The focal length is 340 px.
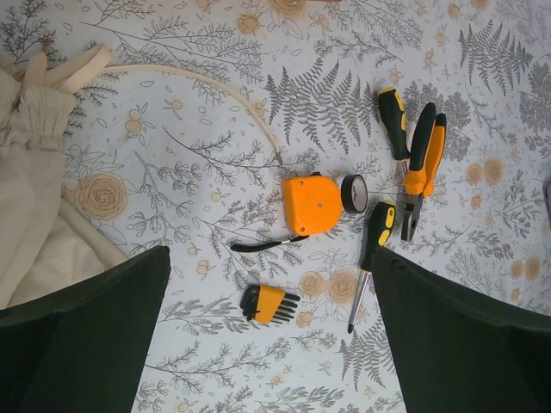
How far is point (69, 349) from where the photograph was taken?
0.253ft

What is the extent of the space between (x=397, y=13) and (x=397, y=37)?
0.03 meters

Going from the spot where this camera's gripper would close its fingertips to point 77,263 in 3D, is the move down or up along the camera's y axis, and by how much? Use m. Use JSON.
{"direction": "down", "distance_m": 0.021}

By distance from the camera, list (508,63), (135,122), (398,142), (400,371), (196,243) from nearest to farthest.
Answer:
(400,371) → (135,122) → (196,243) → (398,142) → (508,63)

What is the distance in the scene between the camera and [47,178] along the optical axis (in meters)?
0.23

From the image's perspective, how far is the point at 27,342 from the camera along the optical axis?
2.54 inches

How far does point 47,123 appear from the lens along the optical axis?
0.23 m

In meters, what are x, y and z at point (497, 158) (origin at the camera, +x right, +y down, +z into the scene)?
(0.314, -0.075, 0.474)

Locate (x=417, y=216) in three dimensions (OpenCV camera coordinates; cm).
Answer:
(16.6, 0.6, 39.4)

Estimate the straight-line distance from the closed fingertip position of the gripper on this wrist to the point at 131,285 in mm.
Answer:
60

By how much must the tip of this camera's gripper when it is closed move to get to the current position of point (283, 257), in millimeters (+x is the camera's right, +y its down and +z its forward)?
(10, 30, 198)

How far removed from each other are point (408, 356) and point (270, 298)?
23.5cm

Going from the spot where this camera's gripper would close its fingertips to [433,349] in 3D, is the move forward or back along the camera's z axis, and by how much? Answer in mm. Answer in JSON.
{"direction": "back", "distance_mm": 57}

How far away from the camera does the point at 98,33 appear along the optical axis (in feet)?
0.89

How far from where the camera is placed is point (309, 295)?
0.36 m

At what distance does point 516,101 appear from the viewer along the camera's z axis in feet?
1.59

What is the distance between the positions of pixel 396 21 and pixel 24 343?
0.45 metres

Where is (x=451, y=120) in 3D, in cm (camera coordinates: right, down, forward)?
(22.7, -11.9, 43.3)

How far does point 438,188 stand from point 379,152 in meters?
0.11

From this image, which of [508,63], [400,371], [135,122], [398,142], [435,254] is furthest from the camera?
[508,63]

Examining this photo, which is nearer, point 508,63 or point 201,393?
point 201,393

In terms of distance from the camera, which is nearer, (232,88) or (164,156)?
(164,156)

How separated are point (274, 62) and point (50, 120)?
0.20m

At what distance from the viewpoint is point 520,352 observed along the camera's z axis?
0.196 feet

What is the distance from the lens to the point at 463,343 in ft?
0.25

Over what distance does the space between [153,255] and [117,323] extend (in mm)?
35

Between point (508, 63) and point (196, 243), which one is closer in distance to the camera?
point (196, 243)
